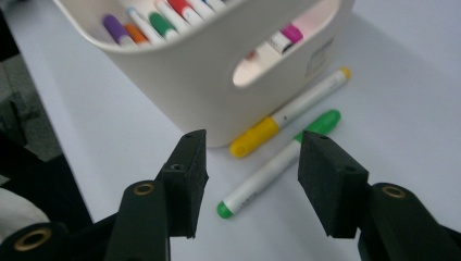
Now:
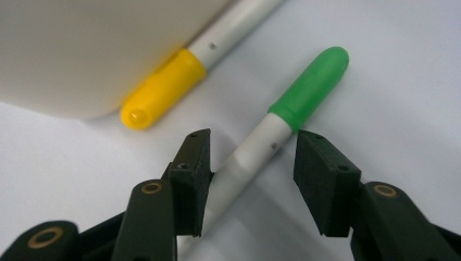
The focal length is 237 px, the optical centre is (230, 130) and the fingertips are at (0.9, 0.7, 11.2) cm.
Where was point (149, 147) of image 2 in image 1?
[241, 168]
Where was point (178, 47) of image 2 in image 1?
[265, 115]
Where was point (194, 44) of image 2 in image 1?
[274, 114]
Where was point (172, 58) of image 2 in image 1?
[261, 121]
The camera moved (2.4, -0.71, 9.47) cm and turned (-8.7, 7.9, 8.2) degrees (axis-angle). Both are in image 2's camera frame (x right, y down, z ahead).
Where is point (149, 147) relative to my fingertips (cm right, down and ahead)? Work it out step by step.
Same point in image 1: (241, 168)
Lens distortion: small
With the camera's turn undone = (241, 168) rotated by (8.7, -7.9, -8.2) degrees = (211, 132)
Disparity in x = 211 − 149 = 62 px
Pixels from centre = 211 − 230 = -19 px
Depth = (focal length × move right − pixels from centre × move ahead) ÷ disparity = (237 × 2.4 − (-19) × 9.47) ÷ 62 = (568.8 − (-179.93)) ÷ 62 = 748.73 ÷ 62 = 12.1 cm
Right of the camera = (x − centre x) × depth ÷ focal length = (149 − 230) × 12.1 ÷ 237 = -4.1 cm
Down from the camera = (y − centre y) × depth ÷ focal length = (147 − 130) × 12.1 ÷ 237 = 0.9 cm
Offset = (right, down, depth) − fingertips = (-4.1, 0.9, 12.1) − (0.9, 0.7, 11.2) = (-5.0, 0.2, 0.9) cm
If I closed now, would that point be between the fingertips? no
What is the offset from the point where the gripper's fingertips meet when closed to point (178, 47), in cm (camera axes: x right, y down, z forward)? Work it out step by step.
Same point in image 1: (265, 115)
Lens distortion: small
With the camera's turn undone = (265, 115) rotated by (8.7, -7.9, -8.2) degrees = (227, 76)
Disparity in x = 227 − 178 = 49 px
Pixels from centre = 227 − 230 = -3 px
Depth = (focal length × move right − pixels from centre × move ahead) ÷ disparity = (237 × 2.4 − (-3) × 9.47) ÷ 49 = (568.8 − (-28.41)) ÷ 49 = 597.21 ÷ 49 = 12.2 cm
Right of the camera = (x − centre x) × depth ÷ focal length = (178 − 230) × 12.2 ÷ 237 = -2.7 cm
Down from the camera = (y − centre y) × depth ÷ focal length = (47 − 130) × 12.2 ÷ 237 = -4.3 cm
Offset = (right, down, depth) − fingertips = (-2.7, -4.3, 12.2) − (0.9, 0.7, 11.2) = (-3.6, -5.0, 1.0) cm
If I closed now, would that point be between the fingertips? no
